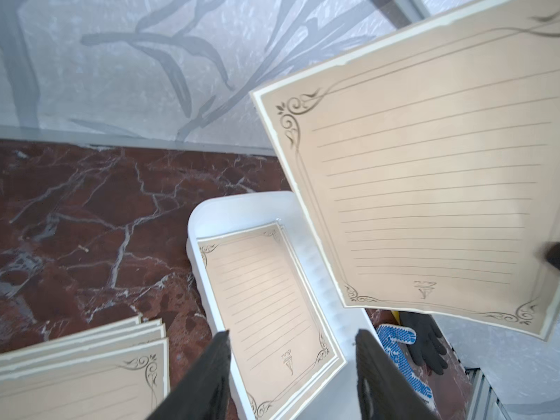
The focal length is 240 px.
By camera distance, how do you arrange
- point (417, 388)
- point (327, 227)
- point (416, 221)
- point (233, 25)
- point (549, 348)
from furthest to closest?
point (549, 348) → point (417, 388) → point (233, 25) → point (327, 227) → point (416, 221)

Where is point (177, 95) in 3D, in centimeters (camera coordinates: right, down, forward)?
(-17.3, -18.3, 41.0)

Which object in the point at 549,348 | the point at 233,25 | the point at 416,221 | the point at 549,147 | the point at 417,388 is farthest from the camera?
the point at 549,348

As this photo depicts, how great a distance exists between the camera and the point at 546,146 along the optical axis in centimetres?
11.8

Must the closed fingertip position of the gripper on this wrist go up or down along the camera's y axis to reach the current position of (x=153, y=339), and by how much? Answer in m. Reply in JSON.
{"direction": "down", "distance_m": 0.095}

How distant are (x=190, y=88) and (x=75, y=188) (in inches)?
8.72

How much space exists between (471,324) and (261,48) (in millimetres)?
862

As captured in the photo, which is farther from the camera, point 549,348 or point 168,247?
point 549,348

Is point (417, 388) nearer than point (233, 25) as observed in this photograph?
No

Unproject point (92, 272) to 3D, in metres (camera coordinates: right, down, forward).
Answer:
(-0.224, 0.071, 0.297)

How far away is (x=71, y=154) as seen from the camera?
35.0 cm

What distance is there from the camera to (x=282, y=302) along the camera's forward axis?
407 millimetres

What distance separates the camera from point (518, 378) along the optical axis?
1.933 ft

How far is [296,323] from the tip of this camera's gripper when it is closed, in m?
0.33

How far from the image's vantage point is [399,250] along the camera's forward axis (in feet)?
0.66

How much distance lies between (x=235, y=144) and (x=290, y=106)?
42.6 cm

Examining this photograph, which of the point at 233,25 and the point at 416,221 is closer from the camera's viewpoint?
the point at 416,221

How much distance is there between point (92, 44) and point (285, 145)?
30.4cm

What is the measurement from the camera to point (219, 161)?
0.50 meters

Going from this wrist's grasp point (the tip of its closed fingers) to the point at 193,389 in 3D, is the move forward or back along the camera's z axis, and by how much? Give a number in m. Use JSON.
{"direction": "back", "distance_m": 0.028}

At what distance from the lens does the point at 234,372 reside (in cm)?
26.4

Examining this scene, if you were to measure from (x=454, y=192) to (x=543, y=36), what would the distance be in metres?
0.08

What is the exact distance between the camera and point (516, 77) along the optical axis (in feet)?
0.36

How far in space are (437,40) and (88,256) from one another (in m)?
0.39

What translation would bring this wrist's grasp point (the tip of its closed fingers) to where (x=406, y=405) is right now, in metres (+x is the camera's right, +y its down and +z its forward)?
(0.027, -0.003, -0.037)

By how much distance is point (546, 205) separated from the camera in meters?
0.14

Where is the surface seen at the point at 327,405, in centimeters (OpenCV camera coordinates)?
(7.3, 27.5, 35.1)
